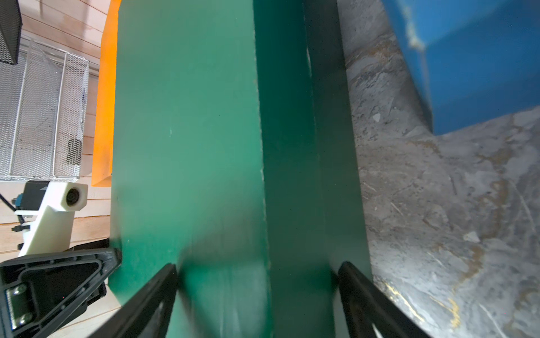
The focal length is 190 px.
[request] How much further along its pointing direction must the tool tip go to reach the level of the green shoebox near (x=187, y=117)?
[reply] About 2.9 cm.
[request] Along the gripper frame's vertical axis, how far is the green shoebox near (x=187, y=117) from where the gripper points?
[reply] 6.7 cm up.
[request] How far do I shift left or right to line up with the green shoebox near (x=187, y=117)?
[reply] 3.6 cm to the left.
